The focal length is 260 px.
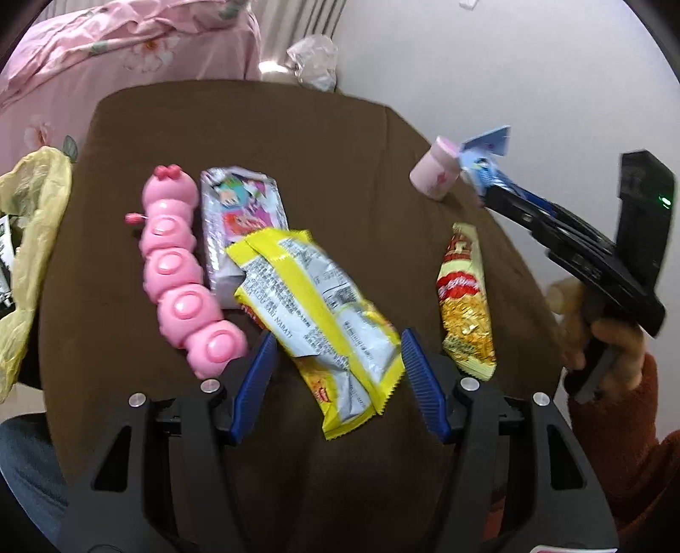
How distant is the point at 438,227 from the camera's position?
26.9cm

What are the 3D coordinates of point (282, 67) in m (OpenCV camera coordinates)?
(-0.443, -1.643, 1.600)

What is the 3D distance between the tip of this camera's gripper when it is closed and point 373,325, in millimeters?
26

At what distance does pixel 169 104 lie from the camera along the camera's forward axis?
22.5cm

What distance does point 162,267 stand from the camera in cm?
11.2

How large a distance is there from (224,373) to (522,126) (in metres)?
0.887

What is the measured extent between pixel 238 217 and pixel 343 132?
0.759 feet

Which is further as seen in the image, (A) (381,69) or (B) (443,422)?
(A) (381,69)

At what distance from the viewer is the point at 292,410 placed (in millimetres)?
122

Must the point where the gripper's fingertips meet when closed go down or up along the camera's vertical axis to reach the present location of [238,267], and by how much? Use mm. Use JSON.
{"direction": "up", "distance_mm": 37}

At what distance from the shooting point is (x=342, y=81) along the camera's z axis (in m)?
1.454

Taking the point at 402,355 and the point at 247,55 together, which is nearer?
the point at 402,355

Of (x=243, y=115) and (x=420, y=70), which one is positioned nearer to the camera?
(x=243, y=115)

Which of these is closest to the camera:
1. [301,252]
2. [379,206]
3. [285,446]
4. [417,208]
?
[285,446]

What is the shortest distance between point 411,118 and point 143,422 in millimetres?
1252

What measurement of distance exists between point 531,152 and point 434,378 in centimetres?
80.5

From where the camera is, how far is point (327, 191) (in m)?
0.229

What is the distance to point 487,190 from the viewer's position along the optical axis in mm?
163

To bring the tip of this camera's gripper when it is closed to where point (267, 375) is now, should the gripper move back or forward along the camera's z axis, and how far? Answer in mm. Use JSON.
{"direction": "back", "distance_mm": 36}

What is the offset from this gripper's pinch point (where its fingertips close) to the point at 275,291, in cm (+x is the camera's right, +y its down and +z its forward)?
(-3.2, -2.5, 0.1)

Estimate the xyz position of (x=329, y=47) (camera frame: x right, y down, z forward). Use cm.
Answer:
(-5.2, -151.5, 128.0)

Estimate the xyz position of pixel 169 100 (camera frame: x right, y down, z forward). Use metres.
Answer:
(-0.218, -0.223, 0.231)

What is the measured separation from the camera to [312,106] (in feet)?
1.096

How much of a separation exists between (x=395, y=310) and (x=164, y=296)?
14.9 cm

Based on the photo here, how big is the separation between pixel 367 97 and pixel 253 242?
1498mm

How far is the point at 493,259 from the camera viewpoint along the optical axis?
0.934 feet

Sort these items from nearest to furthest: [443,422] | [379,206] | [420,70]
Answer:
[443,422]
[379,206]
[420,70]
